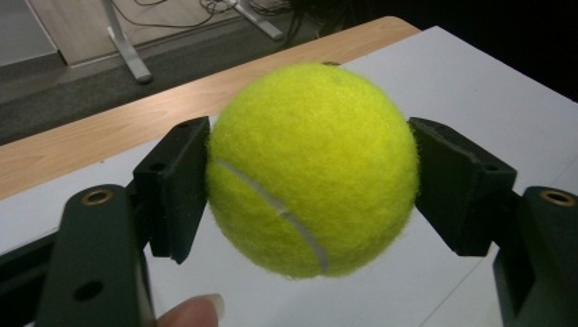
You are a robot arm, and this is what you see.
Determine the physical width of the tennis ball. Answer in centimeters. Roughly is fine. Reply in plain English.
Best guess: 7 cm.

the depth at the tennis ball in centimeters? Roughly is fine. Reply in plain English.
8 cm.

